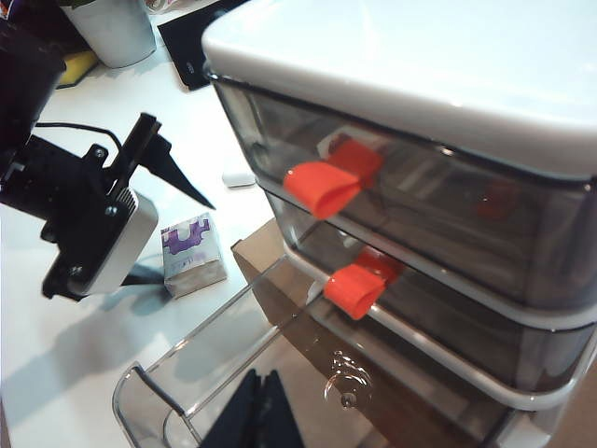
**Question:** What depth would a depth sensor at the camera report for the small white case located at 238,175 in mm? Digits only.
**Answer:** 489

**Question:** Tell me the distance from the camera to pixel 10,48. (Unit: mm) Digits only.
**Answer:** 228

**Question:** Quick one: depth of pixel 66,406 in mm? Digits only.
**Answer:** 341

**Question:** I'd like to know the distance between pixel 580,150 and the small white case located at 238,175. (Unit: mm) Digits only.
**Answer:** 440

